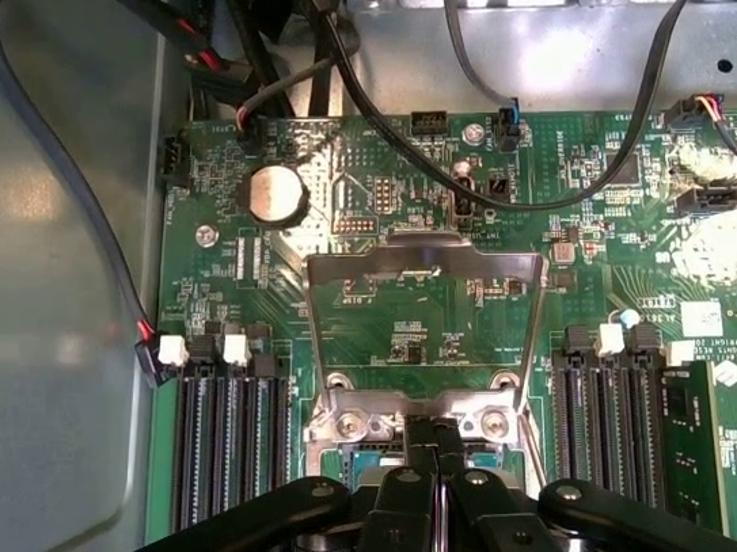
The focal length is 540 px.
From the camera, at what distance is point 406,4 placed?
217 millimetres

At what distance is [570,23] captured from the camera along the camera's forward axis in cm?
21.1

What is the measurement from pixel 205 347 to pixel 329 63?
98 mm

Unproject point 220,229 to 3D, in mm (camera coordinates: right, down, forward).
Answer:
(-52, -16, 190)

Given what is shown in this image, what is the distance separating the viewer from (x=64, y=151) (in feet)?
0.449

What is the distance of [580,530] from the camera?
0.091m

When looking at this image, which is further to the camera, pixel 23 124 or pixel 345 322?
pixel 345 322

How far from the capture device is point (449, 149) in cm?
18.9

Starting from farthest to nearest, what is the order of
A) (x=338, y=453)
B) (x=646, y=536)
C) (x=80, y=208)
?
1. (x=338, y=453)
2. (x=80, y=208)
3. (x=646, y=536)

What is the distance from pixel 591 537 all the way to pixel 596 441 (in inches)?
3.24

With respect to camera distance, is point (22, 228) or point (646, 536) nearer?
point (646, 536)

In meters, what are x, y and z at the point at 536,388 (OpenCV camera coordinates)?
(0.055, 0.037, 0.173)

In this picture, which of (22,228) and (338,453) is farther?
(338,453)

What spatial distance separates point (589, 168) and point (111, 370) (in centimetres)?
17.0

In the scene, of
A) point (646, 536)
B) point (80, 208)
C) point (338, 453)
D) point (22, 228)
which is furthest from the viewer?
point (338, 453)

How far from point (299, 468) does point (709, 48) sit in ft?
0.722

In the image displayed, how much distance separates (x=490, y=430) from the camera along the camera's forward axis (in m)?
0.166

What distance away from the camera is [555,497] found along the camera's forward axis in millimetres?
96

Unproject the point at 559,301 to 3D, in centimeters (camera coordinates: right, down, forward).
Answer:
(6.4, 0.9, 17.7)

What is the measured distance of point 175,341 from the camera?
0.166 meters

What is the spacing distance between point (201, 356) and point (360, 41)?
0.137 meters

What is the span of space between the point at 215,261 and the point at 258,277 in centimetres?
1.7

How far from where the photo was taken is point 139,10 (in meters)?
0.136
